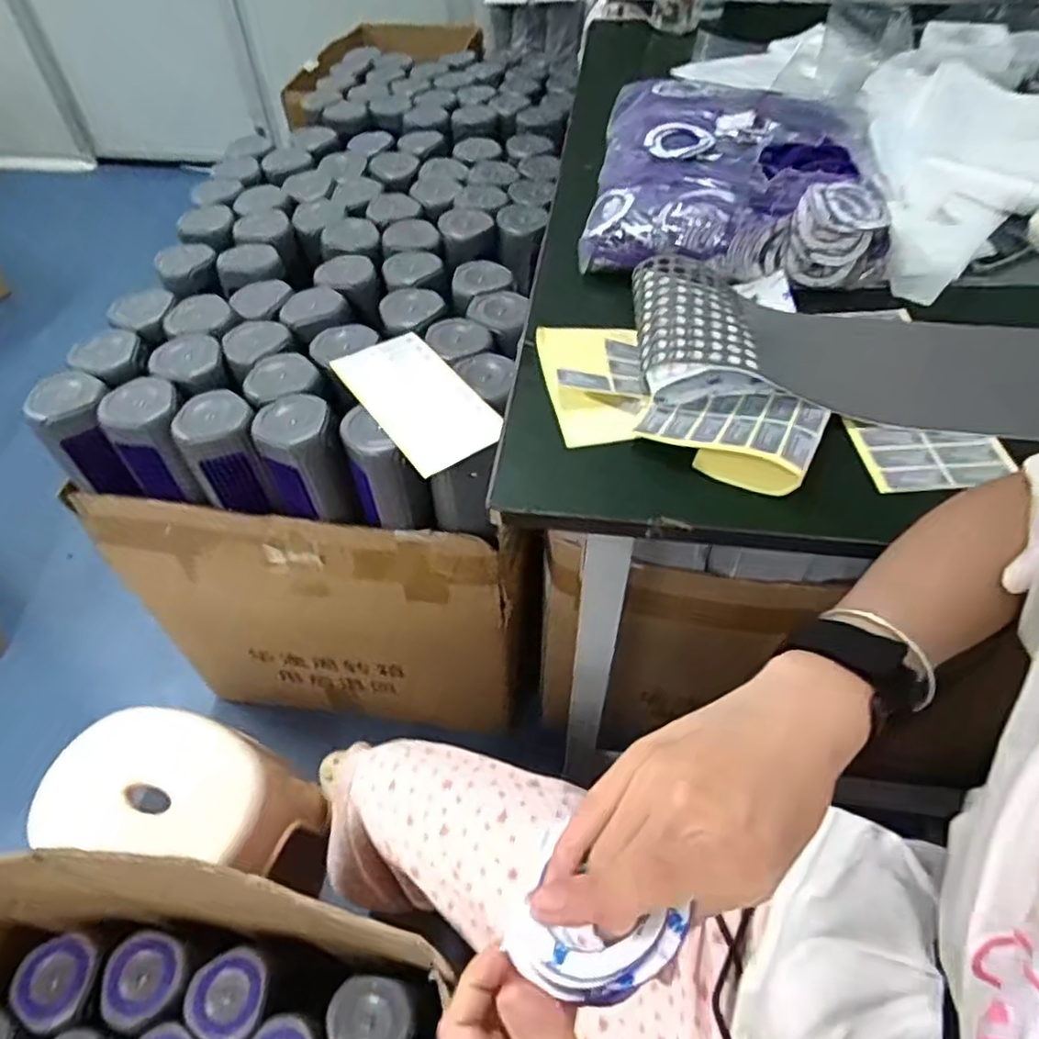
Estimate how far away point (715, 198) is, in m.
0.672
